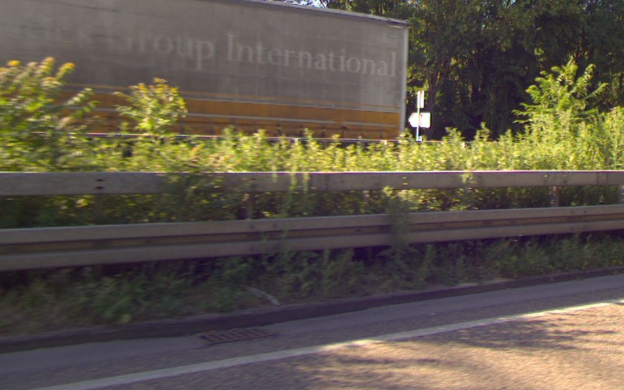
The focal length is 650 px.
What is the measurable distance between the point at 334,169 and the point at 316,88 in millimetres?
7800

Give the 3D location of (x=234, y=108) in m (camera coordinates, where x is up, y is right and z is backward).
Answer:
(1.79, -1.60, -13.97)

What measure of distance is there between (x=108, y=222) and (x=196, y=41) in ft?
27.5

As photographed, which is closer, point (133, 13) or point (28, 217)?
point (28, 217)

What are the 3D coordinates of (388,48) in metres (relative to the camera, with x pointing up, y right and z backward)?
(3.40, 1.85, -15.37)

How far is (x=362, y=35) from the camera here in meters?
15.0

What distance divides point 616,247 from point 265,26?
8941 millimetres

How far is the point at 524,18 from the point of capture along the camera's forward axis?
3221 cm

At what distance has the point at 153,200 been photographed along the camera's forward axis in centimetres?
620

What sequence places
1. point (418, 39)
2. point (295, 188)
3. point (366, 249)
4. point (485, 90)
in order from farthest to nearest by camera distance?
point (485, 90) → point (418, 39) → point (366, 249) → point (295, 188)

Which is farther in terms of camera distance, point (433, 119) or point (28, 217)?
point (433, 119)

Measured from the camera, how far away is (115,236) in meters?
5.65

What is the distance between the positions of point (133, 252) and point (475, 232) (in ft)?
11.7

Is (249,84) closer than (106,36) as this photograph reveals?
No

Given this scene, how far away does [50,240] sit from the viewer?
214 inches

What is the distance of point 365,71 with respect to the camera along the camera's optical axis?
15190 mm

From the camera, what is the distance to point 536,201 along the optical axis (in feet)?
26.6

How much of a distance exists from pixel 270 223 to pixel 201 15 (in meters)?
8.52

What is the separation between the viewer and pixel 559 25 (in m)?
36.0

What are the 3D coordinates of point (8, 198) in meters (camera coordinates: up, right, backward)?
(-0.01, -2.50, -5.79)

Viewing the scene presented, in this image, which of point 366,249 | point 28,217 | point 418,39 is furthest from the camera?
point 418,39

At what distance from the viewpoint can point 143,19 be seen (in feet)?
42.7

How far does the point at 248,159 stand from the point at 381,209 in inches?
58.0
